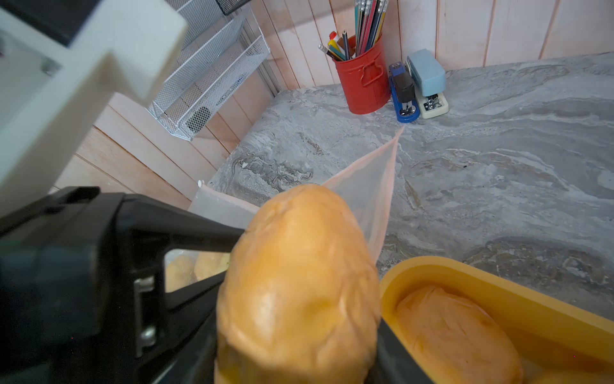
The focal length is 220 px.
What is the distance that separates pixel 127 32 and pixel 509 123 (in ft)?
1.424

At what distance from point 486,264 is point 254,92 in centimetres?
72.2

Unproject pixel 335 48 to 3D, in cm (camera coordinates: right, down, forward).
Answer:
(8.0, -25.5, 41.5)

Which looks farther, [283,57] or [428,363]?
[283,57]

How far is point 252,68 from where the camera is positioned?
23.01 inches

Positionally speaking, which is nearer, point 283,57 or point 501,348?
point 501,348

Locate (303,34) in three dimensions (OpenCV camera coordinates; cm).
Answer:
(2.4, -38.7, 57.3)

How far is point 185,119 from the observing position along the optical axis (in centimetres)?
49.1

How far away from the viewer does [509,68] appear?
14.07 inches

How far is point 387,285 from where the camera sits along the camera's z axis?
19.9 cm

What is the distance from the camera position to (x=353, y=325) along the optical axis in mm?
66

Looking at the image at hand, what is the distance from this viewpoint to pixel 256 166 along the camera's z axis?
1.810 feet

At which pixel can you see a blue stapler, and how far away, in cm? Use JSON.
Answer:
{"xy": [403, 100], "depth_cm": 37.5}

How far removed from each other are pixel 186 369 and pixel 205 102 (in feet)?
1.814

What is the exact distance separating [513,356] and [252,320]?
0.209m

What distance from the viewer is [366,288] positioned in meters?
0.073

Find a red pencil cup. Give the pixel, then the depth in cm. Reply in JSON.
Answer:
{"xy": [362, 79], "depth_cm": 41.2}

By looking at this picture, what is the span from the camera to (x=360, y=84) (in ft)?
1.374

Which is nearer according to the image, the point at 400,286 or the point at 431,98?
the point at 400,286
